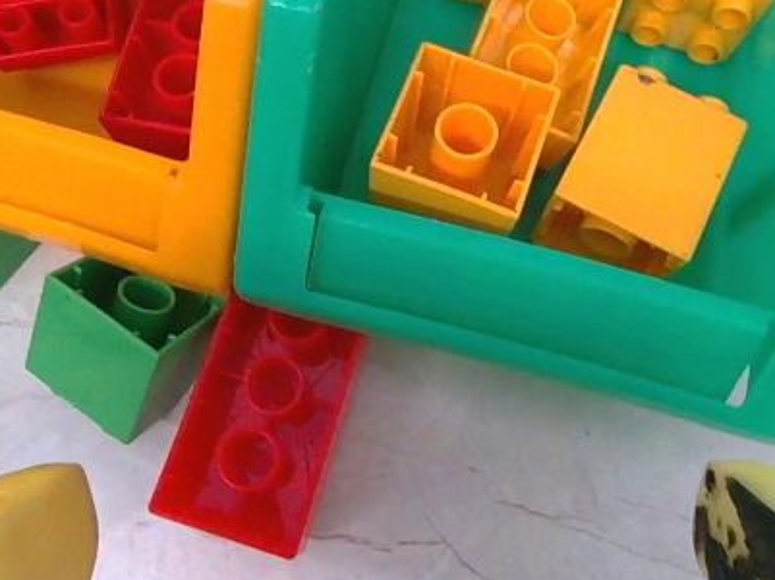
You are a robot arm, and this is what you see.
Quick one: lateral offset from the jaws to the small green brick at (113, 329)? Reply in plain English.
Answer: Best guess: 0.058 m to the left.
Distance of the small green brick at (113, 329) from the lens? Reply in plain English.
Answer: About 0.158 m from the camera.
